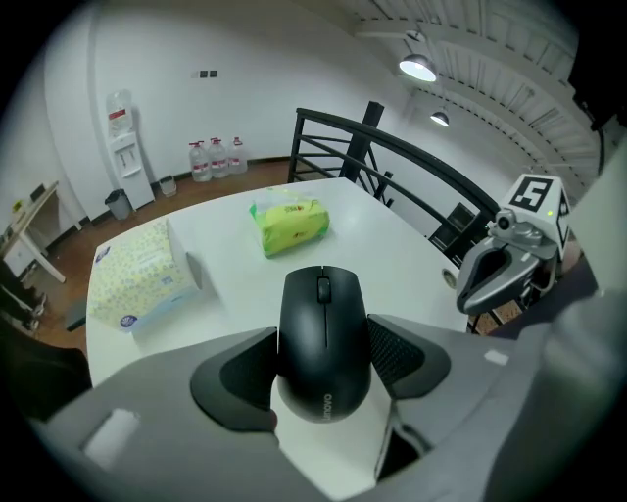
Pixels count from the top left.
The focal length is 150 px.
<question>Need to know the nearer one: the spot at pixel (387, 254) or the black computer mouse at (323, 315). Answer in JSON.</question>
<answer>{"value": "black computer mouse at (323, 315)"}</answer>
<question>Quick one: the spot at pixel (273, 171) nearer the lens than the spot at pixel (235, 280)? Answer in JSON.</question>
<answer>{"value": false}</answer>
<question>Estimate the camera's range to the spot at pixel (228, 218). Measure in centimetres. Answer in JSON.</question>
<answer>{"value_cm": 29.2}</answer>
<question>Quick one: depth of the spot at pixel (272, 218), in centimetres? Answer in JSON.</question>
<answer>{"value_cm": 23.4}</answer>
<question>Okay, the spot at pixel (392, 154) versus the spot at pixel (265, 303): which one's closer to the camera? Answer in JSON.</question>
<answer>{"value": "spot at pixel (265, 303)"}</answer>
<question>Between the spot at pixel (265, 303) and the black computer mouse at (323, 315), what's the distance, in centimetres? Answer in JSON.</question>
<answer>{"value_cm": 13.9}</answer>
